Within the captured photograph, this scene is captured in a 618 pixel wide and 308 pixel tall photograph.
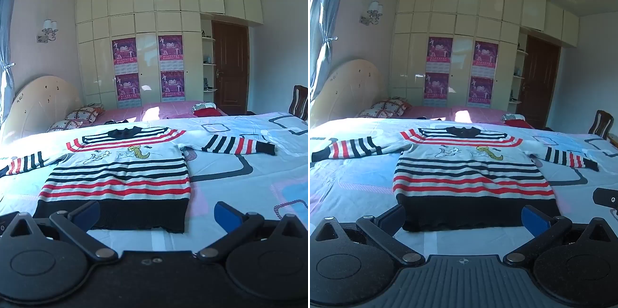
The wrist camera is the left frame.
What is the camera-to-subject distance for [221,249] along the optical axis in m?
0.059

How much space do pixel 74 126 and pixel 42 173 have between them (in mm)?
1178

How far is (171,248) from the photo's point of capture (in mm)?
276

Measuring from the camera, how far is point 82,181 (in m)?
0.469

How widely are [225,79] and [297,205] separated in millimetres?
3554

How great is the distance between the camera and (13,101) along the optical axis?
3.597 ft

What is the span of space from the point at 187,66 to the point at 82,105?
1.840 metres

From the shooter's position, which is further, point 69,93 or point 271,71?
point 271,71

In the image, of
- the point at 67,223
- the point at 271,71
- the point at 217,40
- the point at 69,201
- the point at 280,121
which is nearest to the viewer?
the point at 67,223

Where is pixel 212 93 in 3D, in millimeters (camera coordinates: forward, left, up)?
(3200, -1134, 1187)

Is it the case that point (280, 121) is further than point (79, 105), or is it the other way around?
point (79, 105)

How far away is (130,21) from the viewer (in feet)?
7.404

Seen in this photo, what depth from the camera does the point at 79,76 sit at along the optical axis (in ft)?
8.515

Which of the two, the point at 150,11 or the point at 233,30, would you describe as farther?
the point at 233,30

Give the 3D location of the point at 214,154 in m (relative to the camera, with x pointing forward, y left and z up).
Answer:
(0.562, -0.200, -0.001)

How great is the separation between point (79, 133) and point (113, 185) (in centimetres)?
52.1

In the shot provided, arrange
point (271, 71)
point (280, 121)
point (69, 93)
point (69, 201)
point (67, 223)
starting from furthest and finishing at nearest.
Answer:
point (271, 71), point (69, 93), point (280, 121), point (69, 201), point (67, 223)

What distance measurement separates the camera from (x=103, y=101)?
2887mm

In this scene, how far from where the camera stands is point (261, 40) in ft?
8.084

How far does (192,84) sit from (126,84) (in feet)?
3.637

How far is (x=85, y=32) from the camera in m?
2.279

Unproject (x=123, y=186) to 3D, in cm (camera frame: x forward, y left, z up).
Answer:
(43.7, 7.8, -8.2)

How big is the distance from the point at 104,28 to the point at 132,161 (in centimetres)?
281.9
